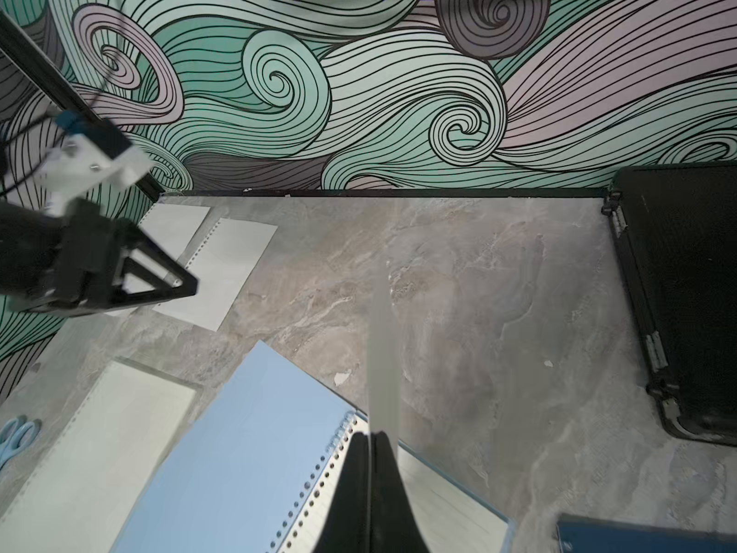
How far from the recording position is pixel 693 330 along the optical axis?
296mm

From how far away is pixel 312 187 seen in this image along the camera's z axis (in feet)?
2.03

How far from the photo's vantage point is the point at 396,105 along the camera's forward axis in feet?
1.53

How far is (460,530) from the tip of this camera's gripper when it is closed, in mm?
280

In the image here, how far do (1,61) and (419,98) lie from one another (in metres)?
0.65

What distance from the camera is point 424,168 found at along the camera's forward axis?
21.12 inches

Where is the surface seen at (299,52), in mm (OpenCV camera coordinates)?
(-99, -297, 437)

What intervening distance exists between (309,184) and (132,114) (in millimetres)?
356

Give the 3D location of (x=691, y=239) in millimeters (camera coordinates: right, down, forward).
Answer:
(345, -37, 340)

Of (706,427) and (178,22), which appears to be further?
(178,22)

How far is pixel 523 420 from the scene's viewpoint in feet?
1.10

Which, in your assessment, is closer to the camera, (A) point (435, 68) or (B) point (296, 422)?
(B) point (296, 422)

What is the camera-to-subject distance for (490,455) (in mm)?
325

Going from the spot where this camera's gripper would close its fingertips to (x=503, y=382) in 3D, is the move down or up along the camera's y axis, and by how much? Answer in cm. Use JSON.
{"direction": "down", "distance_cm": 6.2}

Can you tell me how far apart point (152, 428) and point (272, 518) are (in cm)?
20.3

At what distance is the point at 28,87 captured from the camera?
49.9cm

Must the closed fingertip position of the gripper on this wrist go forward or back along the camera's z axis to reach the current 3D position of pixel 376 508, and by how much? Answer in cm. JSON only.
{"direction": "back", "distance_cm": 2.8}

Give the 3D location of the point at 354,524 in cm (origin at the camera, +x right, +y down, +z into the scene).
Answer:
(-0.3, 4.7, 6.3)

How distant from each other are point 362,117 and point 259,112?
0.18 meters

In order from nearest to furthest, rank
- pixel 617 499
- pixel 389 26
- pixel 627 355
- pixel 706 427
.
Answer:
pixel 706 427, pixel 617 499, pixel 627 355, pixel 389 26

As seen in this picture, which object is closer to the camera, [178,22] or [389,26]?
[389,26]

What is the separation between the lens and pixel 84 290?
206mm

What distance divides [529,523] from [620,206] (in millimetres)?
350

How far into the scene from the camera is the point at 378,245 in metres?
0.51

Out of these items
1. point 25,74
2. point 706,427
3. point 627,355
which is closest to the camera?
point 706,427

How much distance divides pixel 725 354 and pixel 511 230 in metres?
0.25

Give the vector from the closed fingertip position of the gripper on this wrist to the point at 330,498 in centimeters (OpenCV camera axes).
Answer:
(-3.9, 16.8, 23.2)
